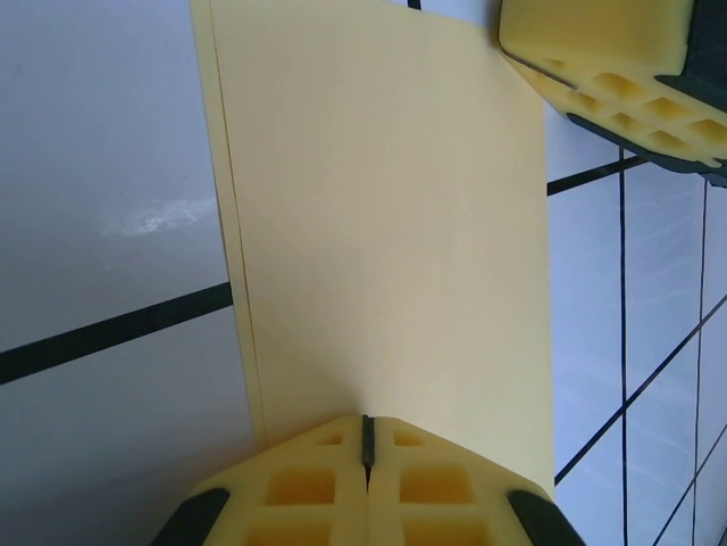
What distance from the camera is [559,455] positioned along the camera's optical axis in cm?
15.5

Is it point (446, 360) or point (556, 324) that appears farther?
point (556, 324)

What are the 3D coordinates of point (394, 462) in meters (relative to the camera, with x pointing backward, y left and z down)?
(-0.071, -0.005, 0.030)

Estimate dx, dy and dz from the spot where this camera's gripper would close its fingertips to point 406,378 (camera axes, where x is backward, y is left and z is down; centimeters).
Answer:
(-0.9, -0.9, -1.1)

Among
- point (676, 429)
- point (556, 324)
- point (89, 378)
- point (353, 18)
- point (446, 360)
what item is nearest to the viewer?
point (89, 378)

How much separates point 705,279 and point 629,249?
109 millimetres

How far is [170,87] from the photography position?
0.214ft

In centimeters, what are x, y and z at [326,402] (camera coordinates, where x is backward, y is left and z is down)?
(-8.9, 0.7, 2.5)

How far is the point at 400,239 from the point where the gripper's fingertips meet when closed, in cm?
4.3

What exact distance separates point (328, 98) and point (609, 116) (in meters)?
0.079

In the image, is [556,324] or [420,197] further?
[556,324]

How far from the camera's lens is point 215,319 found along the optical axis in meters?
0.073

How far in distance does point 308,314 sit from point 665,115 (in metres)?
0.091

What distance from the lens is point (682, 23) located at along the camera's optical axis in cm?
8.0

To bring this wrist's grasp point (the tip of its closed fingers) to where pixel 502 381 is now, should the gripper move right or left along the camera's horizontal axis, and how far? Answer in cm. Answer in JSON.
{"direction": "right", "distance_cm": 3.9}

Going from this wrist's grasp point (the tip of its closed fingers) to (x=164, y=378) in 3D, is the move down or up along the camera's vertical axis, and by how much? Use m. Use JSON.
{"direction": "up", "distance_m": 0.018}

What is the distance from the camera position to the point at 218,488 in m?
0.064

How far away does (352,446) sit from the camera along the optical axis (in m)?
0.077

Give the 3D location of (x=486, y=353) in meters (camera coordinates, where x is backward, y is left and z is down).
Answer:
(-0.121, -0.034, 0.021)

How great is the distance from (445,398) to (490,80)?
0.080 m

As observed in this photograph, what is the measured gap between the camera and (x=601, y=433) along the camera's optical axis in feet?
0.576

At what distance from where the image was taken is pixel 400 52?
0.091 m

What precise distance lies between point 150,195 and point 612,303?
0.543 ft

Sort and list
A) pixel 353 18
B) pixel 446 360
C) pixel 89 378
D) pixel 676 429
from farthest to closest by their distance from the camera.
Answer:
pixel 676 429 → pixel 446 360 → pixel 353 18 → pixel 89 378

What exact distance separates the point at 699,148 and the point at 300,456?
0.379ft

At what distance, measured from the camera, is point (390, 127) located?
0.092 metres

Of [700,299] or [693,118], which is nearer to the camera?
[693,118]
